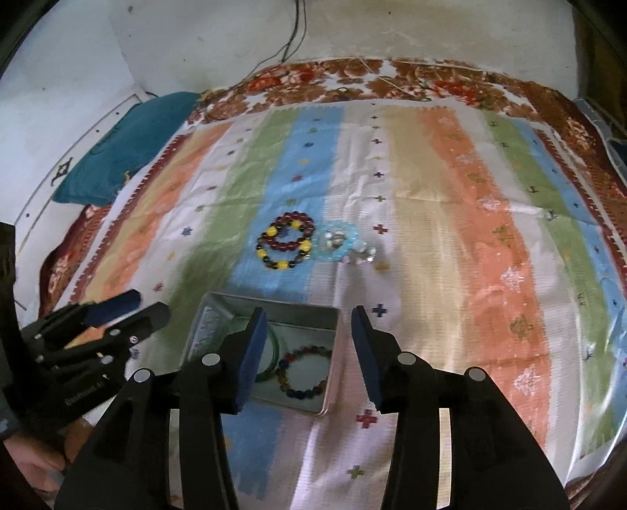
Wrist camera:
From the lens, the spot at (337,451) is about 16.9 cm away.
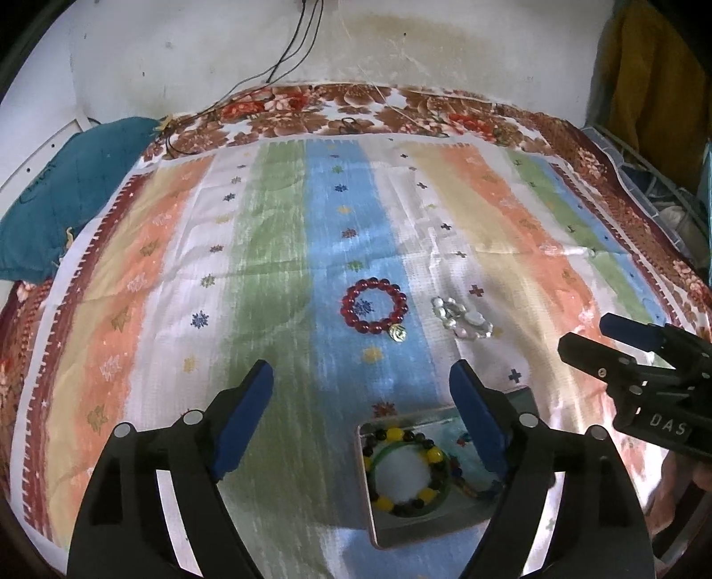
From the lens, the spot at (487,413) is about 8.0 cm away.
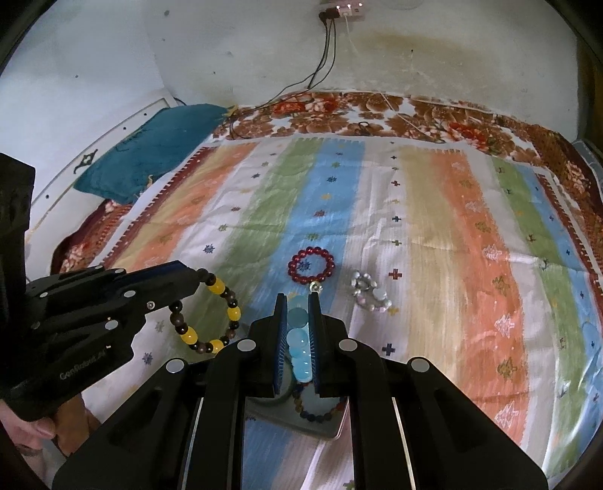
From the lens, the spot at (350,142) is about 60.9 cm away.
